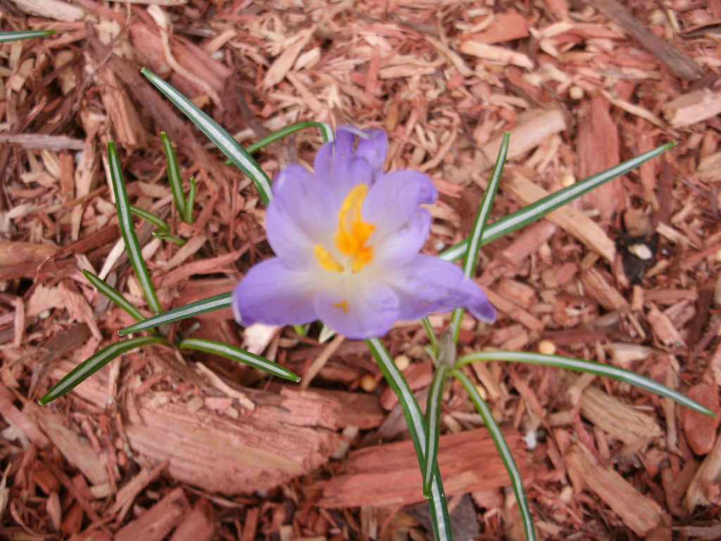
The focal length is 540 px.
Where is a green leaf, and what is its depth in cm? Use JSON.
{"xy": [586, 368], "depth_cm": 15.9}
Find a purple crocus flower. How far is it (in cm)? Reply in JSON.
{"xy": [351, 247], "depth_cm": 12.5}
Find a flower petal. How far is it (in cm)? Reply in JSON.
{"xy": [438, 290], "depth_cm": 11.7}
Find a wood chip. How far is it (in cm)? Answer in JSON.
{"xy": [404, 474], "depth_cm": 17.2}
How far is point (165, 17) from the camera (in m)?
0.194
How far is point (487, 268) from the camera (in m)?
0.196
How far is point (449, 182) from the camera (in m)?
0.201
